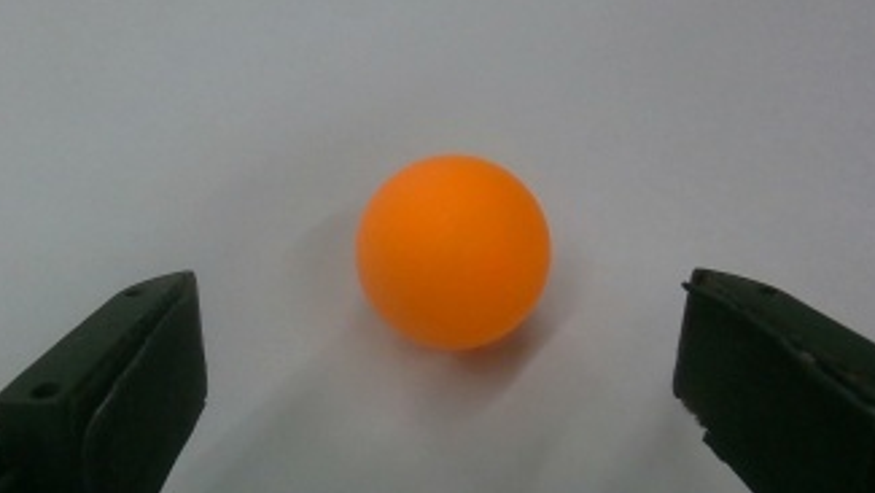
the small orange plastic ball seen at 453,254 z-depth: 10.6 cm
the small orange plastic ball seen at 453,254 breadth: 3.8 cm
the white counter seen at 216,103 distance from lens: 17.7 cm
